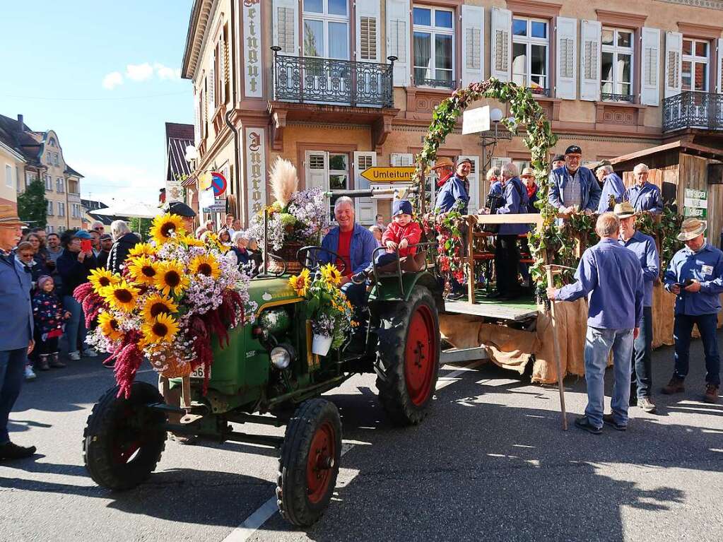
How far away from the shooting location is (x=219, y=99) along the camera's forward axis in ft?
53.8

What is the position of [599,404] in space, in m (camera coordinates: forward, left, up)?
(4.43, -1.92, -1.07)

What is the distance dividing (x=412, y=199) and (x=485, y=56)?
922 cm

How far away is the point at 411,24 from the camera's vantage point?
14422 mm

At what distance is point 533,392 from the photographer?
18.2ft

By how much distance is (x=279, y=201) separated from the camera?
458 cm

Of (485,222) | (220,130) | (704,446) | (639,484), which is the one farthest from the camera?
(220,130)

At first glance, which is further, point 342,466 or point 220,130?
point 220,130

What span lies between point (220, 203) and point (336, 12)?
5.68 m

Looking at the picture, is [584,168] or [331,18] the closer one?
[584,168]

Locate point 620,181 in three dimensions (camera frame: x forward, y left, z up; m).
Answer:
(7.50, -3.52, 1.21)

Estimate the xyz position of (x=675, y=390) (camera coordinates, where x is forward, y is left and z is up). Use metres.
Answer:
(5.55, -3.16, -1.20)

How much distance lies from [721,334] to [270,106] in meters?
10.1

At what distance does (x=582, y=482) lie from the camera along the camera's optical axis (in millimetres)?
3510

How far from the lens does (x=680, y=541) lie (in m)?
2.85

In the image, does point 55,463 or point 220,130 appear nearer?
point 55,463

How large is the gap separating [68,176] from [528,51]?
205ft

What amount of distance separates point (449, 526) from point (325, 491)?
2.31 feet

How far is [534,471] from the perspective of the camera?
12.1 ft

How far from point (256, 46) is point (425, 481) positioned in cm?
1212

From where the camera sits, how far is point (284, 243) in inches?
176

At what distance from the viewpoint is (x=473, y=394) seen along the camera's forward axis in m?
5.50

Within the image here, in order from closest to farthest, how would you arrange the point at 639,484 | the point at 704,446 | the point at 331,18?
the point at 639,484
the point at 704,446
the point at 331,18
